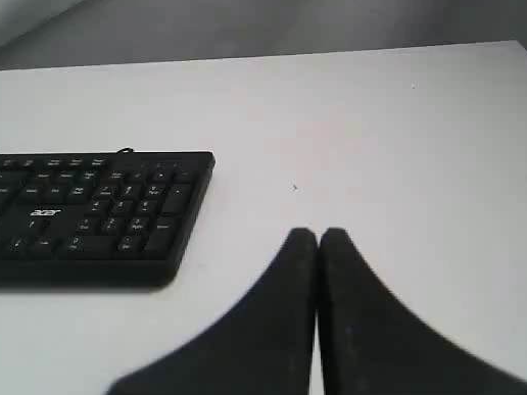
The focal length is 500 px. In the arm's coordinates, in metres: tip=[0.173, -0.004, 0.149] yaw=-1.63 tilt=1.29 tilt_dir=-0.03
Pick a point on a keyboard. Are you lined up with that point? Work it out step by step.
Keyboard: pixel (89, 216)
Spot straight below the gripper: below the picture
Error right in the picture: about -0.172 m
Error up in the picture: about 0.192 m
Picture right, in the arm's axes = (cos(yaw), sin(yaw)) = (cos(-1.63), sin(-1.63)) = (-0.059, -0.998)
Picture up, in the arm's axes = (-sin(yaw), cos(yaw)) = (0.998, -0.059)
Move = error right * picture right + error up * picture up = -0.172 * (-0.059, -0.998) + 0.192 * (0.998, -0.059) = (0.202, 0.160) m
New position = tip + move = (0.173, -0.004) + (0.202, 0.160) = (0.375, 0.156) m
Length of the move = sqrt(0.202^2 + 0.160^2) = 0.258 m
Lined up (within 0.02 m)? 0.258 >= 0.02, so no
